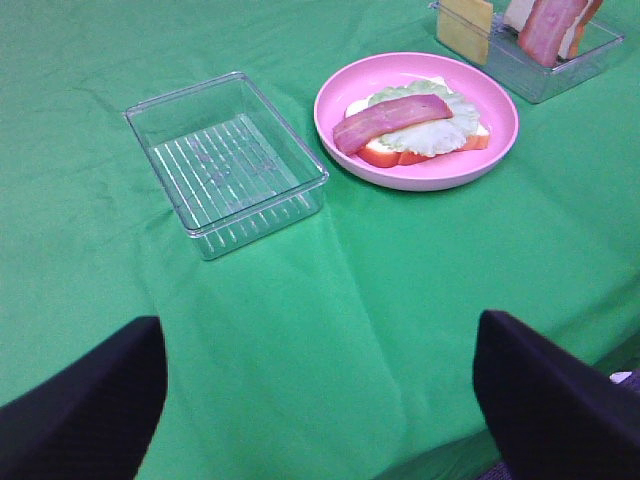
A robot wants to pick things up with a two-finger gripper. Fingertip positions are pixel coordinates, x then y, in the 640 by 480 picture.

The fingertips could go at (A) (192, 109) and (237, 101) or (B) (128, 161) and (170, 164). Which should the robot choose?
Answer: B

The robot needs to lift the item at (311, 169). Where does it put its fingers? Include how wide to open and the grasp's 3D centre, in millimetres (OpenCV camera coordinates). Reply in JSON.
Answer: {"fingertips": [[255, 143], [297, 127]], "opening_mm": 50, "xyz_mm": [-43, -87, 517]}

